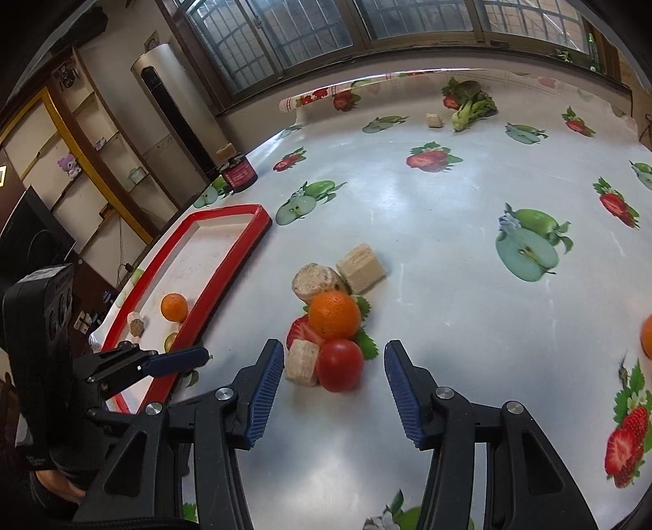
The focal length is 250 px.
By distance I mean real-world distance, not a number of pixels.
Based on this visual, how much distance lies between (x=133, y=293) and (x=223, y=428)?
386mm

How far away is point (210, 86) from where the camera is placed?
4.615 feet

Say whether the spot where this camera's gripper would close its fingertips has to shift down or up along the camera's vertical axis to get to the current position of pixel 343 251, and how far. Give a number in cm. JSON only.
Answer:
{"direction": "up", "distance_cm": 6.4}

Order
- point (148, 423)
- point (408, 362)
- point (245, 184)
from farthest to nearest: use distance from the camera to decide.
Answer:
1. point (245, 184)
2. point (408, 362)
3. point (148, 423)

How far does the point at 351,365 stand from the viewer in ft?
0.468

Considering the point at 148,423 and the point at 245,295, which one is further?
the point at 245,295

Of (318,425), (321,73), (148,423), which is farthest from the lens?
(321,73)

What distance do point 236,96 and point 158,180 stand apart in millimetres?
954

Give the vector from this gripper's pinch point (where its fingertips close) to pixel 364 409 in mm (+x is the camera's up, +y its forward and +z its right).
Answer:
(-45, 15, 19)

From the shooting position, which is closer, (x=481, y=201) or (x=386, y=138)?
(x=481, y=201)

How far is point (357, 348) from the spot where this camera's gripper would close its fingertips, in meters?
0.025

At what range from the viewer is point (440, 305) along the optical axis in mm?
169

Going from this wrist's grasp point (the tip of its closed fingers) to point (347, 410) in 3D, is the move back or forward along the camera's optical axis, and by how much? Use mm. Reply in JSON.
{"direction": "forward", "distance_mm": 19}

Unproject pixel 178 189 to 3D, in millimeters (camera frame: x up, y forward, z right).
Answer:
(805, 1799, -1357)

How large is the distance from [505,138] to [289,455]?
17.92 inches

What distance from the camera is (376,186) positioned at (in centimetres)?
28.1

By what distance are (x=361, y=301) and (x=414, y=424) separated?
0.128 metres

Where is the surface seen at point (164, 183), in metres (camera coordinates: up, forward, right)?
(0.835, 1.678, -1.435)

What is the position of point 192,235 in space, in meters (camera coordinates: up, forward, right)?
(0.082, 0.396, -0.252)

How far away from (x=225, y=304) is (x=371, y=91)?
53.9cm

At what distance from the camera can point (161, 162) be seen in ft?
5.284

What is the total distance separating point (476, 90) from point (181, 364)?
0.589m

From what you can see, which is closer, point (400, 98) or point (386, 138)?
point (386, 138)

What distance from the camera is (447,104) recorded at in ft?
1.234

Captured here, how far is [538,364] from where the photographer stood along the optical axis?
0.376 feet

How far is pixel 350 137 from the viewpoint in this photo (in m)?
0.413

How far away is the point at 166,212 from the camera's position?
1790mm
